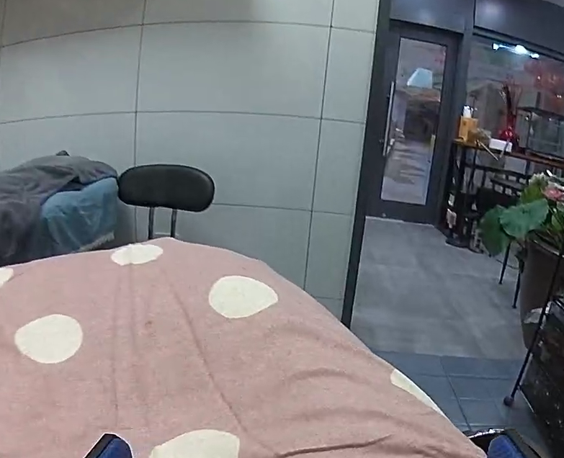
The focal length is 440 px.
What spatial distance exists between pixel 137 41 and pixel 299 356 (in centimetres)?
128.1

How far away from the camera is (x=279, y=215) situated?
1.411 meters

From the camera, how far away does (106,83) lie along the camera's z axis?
132.8cm

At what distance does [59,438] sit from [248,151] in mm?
1169

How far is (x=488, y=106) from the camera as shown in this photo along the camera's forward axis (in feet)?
13.566

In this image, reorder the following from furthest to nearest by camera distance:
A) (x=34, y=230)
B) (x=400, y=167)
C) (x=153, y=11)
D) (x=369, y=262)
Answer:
(x=400, y=167), (x=369, y=262), (x=153, y=11), (x=34, y=230)

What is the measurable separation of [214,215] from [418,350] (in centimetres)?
119.3

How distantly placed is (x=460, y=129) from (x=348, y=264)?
3.307m

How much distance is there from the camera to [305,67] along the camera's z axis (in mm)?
1284

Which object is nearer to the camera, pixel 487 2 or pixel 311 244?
pixel 311 244

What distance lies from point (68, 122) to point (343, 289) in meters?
1.108

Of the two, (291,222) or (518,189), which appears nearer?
(291,222)

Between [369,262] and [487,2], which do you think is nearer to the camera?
[369,262]

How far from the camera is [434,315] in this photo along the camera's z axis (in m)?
2.362

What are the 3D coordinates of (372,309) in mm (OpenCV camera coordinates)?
(500, 441, 2397)

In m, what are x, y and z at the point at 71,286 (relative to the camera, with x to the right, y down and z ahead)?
(-0.233, 0.054, 0.447)

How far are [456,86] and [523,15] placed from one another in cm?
118.0

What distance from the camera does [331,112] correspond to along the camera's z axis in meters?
1.315

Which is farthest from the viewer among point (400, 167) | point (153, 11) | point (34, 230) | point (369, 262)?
point (400, 167)

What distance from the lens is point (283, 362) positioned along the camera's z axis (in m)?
0.337

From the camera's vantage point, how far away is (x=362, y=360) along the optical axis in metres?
0.338

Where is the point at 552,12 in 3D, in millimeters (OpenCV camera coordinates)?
(2798, -2514, 3730)

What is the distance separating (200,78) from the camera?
1.312 meters
